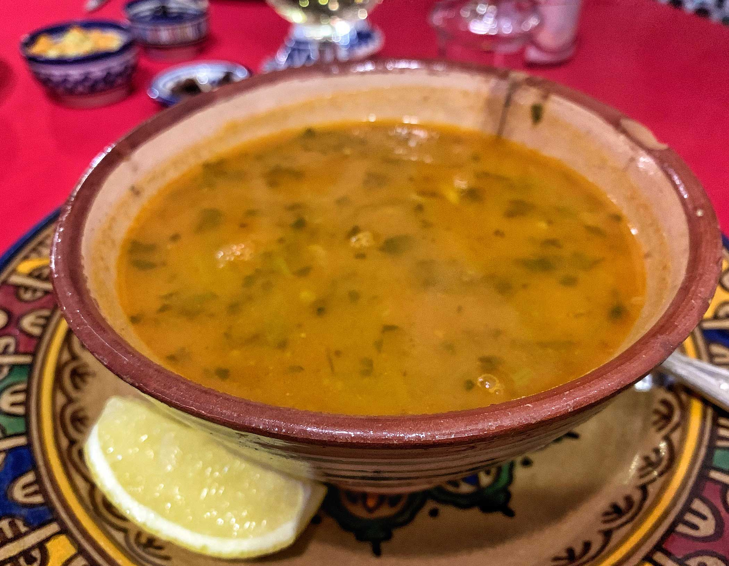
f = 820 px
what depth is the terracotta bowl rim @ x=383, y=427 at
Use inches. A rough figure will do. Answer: 6 inches
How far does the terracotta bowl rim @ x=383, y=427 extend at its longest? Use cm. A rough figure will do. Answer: 14 centimetres
